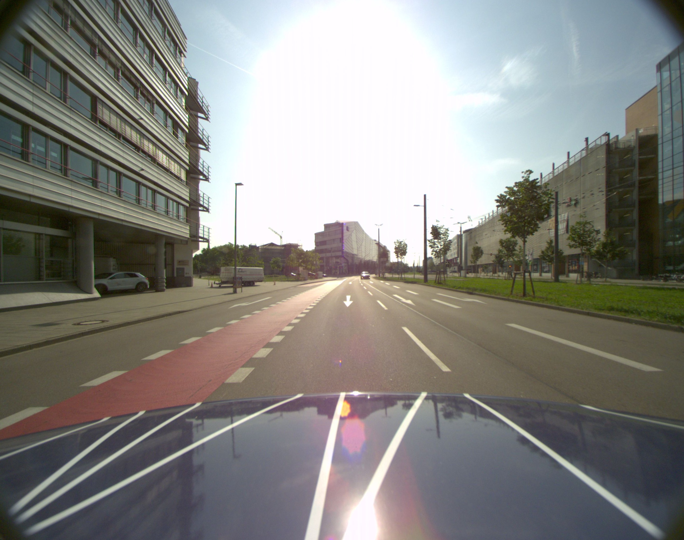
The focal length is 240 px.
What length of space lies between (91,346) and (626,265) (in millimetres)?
61488

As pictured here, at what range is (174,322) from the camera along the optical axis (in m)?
8.68

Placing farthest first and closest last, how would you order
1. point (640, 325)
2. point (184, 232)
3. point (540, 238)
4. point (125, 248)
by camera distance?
1. point (540, 238)
2. point (125, 248)
3. point (184, 232)
4. point (640, 325)

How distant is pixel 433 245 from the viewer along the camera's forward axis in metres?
23.2

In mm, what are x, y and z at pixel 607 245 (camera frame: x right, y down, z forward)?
(34070, -3511, 30991)

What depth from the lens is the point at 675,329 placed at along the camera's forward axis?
5650 millimetres

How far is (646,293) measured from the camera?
15.2 metres

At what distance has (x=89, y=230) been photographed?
12.3m

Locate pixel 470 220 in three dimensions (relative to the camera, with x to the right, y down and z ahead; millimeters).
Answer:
(13640, -5567, 25828)

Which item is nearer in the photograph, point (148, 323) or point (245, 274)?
point (148, 323)

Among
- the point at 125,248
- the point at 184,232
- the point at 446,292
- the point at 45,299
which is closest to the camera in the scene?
the point at 45,299

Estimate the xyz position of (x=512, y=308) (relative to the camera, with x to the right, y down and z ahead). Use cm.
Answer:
(684, 143, 969)

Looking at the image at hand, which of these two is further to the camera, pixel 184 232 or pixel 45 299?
pixel 184 232

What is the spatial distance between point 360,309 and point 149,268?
22.7 metres

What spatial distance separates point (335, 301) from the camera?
13340mm

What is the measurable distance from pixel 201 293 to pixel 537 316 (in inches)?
781

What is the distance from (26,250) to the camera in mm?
10740

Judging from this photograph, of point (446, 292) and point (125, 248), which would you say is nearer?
point (446, 292)

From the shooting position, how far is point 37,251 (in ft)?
35.3

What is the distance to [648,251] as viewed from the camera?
37.6 meters

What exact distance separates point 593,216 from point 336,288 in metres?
47.8

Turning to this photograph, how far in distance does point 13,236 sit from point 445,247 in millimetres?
27271

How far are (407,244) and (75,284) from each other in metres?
32.5
